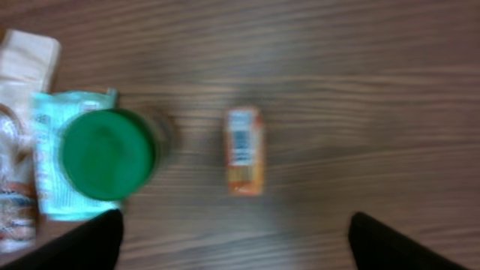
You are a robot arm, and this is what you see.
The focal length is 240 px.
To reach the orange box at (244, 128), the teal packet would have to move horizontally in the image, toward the right.
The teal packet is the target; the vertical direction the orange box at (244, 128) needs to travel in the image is down.
